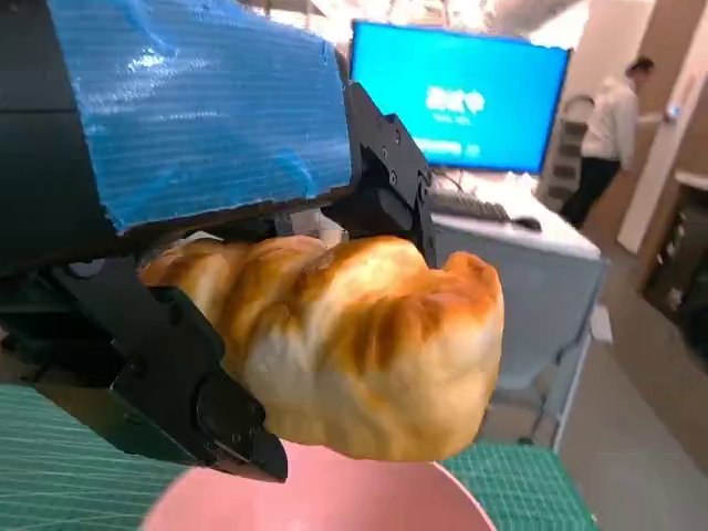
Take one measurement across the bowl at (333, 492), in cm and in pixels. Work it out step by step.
Actual size ~ 17.7 cm
Edge pixels: (169, 486), (462, 486)
Apparent size = 462 - 169 = 293 px
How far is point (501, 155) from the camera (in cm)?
114.5
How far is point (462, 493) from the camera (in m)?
0.27
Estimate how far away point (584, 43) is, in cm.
334.3
